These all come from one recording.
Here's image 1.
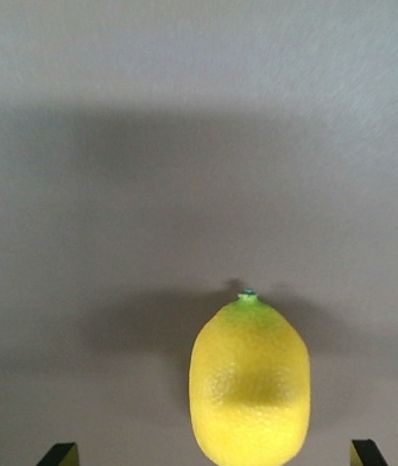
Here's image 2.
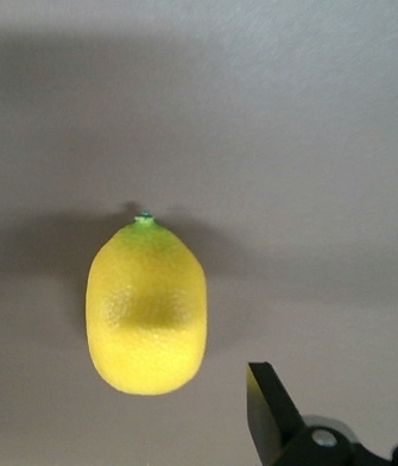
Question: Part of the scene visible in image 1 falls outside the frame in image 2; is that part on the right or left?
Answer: Left.

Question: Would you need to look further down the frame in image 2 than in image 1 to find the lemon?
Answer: No.

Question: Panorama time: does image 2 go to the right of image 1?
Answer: Yes.

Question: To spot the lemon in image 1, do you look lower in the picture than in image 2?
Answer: Yes.

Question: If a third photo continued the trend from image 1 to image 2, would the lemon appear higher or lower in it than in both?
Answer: Higher.

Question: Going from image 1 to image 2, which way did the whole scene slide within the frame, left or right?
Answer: Left.

